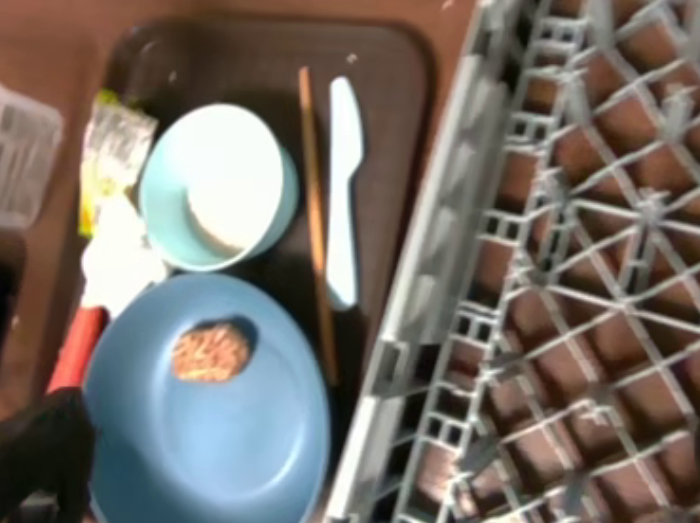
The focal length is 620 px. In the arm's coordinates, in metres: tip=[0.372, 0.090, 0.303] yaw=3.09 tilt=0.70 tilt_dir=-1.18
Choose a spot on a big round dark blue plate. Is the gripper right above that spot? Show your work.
Big round dark blue plate: at (213, 450)
Where the gripper would land: (572, 362)
Error right in the picture ≈ -0.261 m
Error up in the picture ≈ -0.070 m
Picture right, in the arm's axes = (cos(yaw), sin(yaw)) = (cos(3.09), sin(3.09)) = (-0.999, 0.052)
Picture up, in the arm's axes = (-sin(yaw), cos(yaw)) = (-0.052, -0.999)
Move = error right × picture right + error up × picture up = -0.261 × (-0.999, 0.052) + (-0.070) × (-0.052, -0.999) = (0.264, 0.056) m
Target = tip + move = (0.372, 0.090) + (0.264, 0.056) = (0.636, 0.146) m
Length of the move = √(0.264² + 0.056²) = 0.270 m
Lined up (within 0.02 m)? 0.270 ≥ 0.02, so no
